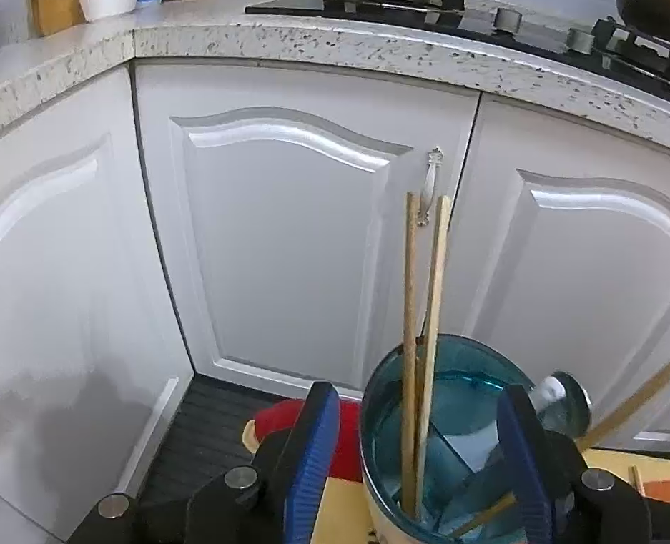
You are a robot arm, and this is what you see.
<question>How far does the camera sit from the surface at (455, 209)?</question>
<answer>21.0 inches.</answer>
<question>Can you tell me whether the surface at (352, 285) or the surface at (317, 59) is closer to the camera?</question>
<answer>The surface at (317, 59).</answer>
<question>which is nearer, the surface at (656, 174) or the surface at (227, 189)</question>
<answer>The surface at (656, 174).</answer>
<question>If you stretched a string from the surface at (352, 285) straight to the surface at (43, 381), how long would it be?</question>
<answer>18.2 inches.</answer>
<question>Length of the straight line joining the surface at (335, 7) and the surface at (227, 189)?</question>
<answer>11.4 inches.</answer>
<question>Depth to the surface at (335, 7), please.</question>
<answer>20.3 inches.</answer>
